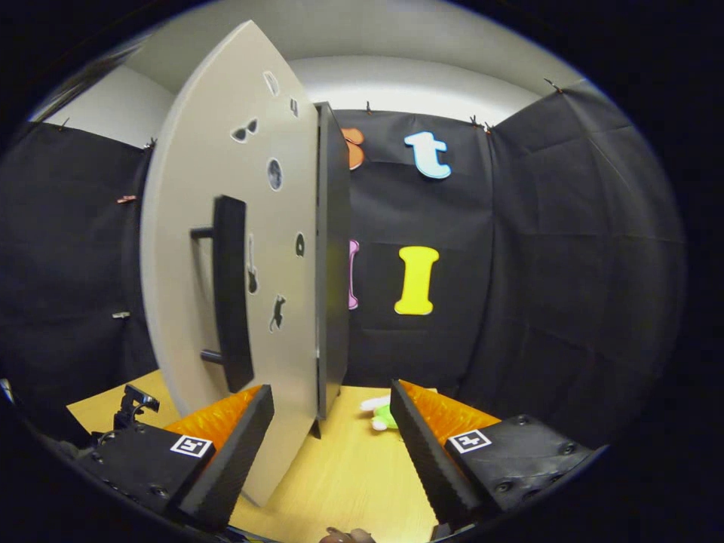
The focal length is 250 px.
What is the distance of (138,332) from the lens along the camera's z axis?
0.664 meters

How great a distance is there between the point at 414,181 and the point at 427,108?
49.2 centimetres

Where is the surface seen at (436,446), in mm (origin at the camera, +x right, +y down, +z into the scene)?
(33, 77, 69)

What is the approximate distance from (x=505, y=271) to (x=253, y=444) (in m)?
0.929

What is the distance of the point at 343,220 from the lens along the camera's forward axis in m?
0.544

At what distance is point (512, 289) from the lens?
2.470 ft

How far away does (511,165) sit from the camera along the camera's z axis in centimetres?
73.4

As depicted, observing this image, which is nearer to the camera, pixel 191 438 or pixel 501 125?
pixel 191 438

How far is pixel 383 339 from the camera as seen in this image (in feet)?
2.888

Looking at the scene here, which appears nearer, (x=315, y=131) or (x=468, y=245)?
(x=315, y=131)

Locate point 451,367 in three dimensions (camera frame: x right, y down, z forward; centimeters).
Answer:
(38.5, 44.4, 89.1)

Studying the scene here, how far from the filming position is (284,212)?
257mm

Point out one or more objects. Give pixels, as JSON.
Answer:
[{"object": "cabinet door", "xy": [237, 264]}]

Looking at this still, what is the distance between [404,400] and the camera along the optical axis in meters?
0.116

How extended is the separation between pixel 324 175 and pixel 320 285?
21.4 centimetres

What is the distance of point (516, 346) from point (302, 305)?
0.764m

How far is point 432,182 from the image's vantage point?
0.840 metres
